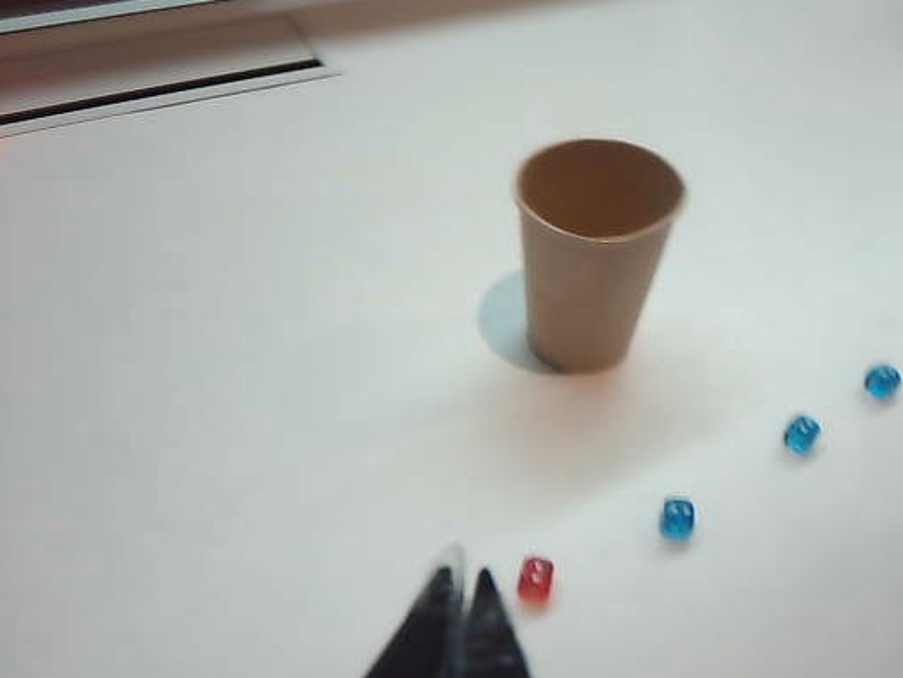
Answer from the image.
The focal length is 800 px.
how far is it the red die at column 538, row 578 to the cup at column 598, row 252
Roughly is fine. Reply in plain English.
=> The vector from the red die at column 538, row 578 to the cup at column 598, row 252 has a length of 12 centimetres.
